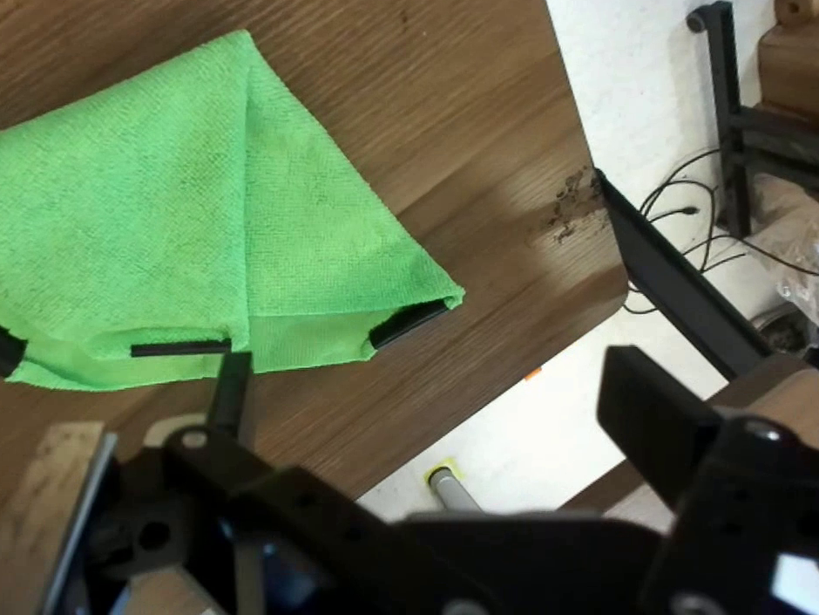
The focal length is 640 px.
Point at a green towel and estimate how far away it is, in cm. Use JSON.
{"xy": [165, 216], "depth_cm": 28.3}
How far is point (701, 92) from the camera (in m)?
1.285
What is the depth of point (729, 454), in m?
0.106
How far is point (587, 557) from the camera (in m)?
0.086
